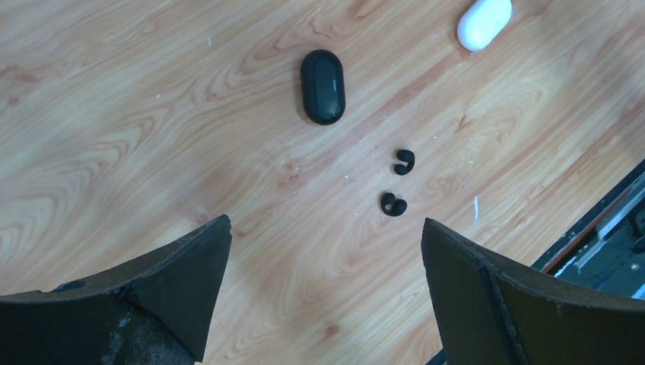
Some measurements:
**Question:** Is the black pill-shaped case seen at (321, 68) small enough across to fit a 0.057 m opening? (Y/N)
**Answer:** Y

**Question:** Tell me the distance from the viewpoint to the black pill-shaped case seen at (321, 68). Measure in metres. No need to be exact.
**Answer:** 0.29

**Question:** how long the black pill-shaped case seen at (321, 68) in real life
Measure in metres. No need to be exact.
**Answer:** 0.07

